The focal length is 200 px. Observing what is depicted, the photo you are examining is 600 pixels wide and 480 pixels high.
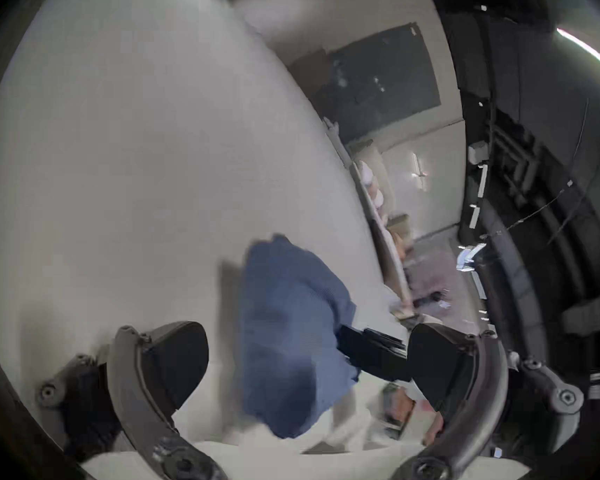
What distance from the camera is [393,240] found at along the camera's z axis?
468.1 centimetres

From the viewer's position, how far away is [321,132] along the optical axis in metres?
0.906

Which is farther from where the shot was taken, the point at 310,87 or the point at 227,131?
the point at 310,87

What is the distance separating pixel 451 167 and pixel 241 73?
452.1cm

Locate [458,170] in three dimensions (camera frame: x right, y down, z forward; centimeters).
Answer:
(344.0, -148.3, 322.2)

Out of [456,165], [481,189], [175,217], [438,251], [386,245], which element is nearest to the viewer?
[175,217]

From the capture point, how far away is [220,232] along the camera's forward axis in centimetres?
15.6

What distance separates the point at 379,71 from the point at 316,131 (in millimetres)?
2388

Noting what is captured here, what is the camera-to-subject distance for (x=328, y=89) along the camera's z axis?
220.4cm

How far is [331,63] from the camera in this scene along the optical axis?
134.5 cm

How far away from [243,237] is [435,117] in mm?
3773

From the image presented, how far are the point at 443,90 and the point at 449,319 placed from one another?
647.4 centimetres

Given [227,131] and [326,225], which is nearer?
[227,131]

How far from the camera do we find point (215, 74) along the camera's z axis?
0.218 m

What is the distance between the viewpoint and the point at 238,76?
287 mm

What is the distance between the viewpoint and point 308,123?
0.692m

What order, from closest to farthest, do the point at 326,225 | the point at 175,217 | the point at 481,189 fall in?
the point at 175,217
the point at 326,225
the point at 481,189

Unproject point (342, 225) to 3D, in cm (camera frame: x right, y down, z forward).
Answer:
(11.9, -4.0, 54.4)

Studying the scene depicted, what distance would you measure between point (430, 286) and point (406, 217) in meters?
3.320

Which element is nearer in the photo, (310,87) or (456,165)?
(310,87)

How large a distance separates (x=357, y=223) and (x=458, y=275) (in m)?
6.621

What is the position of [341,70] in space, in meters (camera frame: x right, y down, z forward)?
(0.523, -2.245, 1.964)

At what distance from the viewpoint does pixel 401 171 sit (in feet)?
10.994
